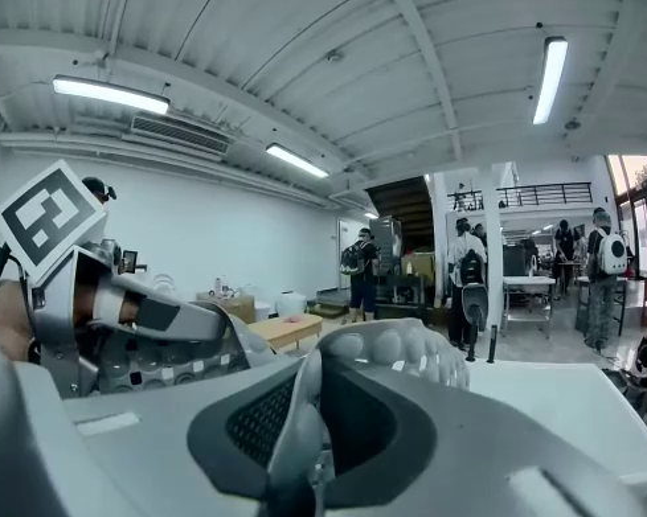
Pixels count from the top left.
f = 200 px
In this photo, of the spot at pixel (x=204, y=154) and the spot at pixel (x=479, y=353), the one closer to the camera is the spot at pixel (x=479, y=353).
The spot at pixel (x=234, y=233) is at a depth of 3.03 m.
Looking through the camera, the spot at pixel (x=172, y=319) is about 0.12 m away.
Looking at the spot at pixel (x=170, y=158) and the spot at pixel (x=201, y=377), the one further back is the spot at pixel (x=170, y=158).
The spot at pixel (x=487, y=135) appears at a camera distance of 2.00 m.
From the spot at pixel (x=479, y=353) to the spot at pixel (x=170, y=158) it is 4.27 m.
